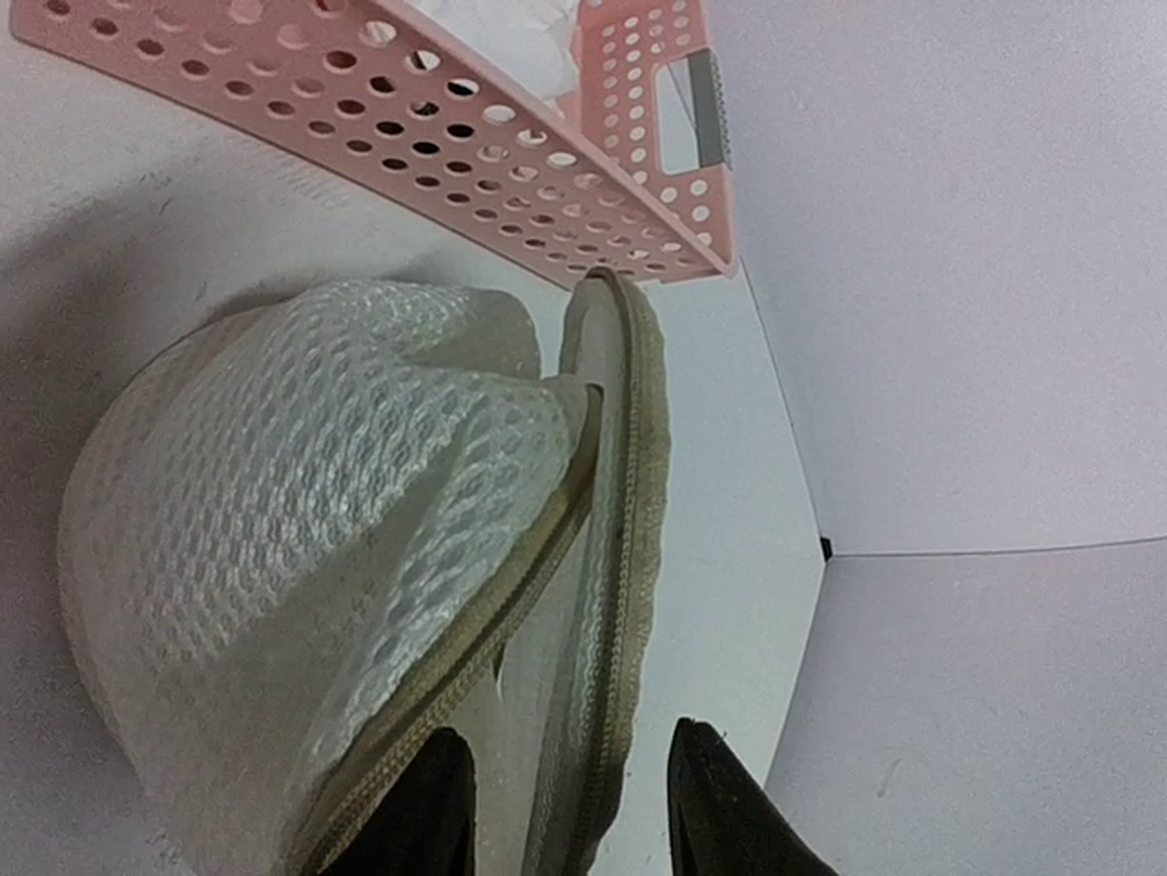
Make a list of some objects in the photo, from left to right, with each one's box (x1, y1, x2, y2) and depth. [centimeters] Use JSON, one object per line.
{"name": "pink plastic basket", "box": [11, 0, 735, 287], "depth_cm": 14.7}
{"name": "white mesh laundry bag", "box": [58, 272, 667, 876], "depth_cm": 8.1}
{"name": "white plastic bag", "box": [408, 0, 578, 102], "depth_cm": 23.4}

